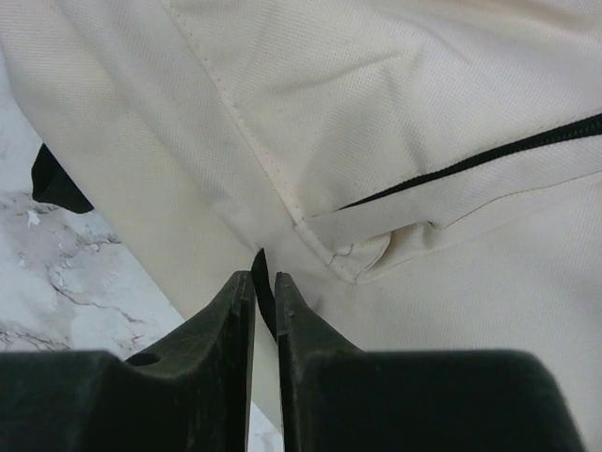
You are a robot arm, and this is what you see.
Need depth of the surface at [148, 121] from the camera. Give it in centimetres. Format: JSON
=> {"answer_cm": 14.9}
Need depth of the surface at [243, 24] from the camera. Give it in centimetres. Format: JSON
=> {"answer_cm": 13.5}
Need depth of the surface at [403, 322] from the camera. Give it in centimetres. Format: JSON
=> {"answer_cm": 17.0}
Need depth of the surface at [553, 350] from the camera. Give it in centimetres. Format: JSON
=> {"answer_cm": 16.8}
Need depth of the surface at [85, 167] from the camera. Give it in centimetres. Format: JSON
=> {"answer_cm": 16.2}
Need depth of the surface at [212, 264] from the camera. Give it in centimetres. Format: JSON
=> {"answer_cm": 17.4}
